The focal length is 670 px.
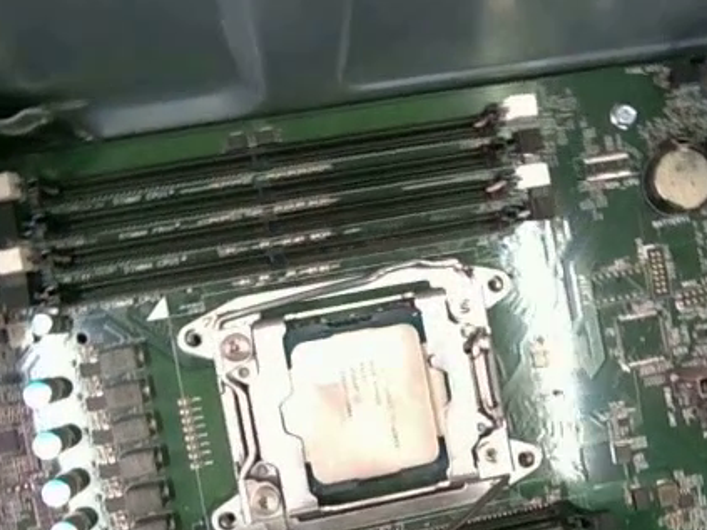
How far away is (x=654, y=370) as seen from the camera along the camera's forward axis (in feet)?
0.689

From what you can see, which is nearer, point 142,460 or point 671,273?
point 142,460

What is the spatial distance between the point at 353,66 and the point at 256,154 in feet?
0.128

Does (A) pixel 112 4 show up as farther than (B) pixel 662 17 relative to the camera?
No

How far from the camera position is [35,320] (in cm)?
18.8

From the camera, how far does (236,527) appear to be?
7.64 inches

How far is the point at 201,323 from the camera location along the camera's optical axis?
199mm

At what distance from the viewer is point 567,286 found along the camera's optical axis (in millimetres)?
210

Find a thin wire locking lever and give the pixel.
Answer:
(463, 515)

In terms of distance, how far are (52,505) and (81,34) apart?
0.412 feet

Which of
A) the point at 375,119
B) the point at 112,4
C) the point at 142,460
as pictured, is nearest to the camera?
the point at 112,4

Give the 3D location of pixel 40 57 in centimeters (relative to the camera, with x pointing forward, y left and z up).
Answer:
(15.5, 7.1, 4.7)

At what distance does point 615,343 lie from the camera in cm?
21.0

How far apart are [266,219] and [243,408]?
56 mm

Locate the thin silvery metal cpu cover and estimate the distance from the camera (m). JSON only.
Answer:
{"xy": [244, 398], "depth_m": 0.194}

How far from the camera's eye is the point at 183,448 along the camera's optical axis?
0.643 feet

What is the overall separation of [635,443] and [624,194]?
8.1 centimetres

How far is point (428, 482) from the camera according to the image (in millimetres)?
196

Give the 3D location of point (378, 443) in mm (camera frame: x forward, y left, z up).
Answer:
(193, -7, -53)
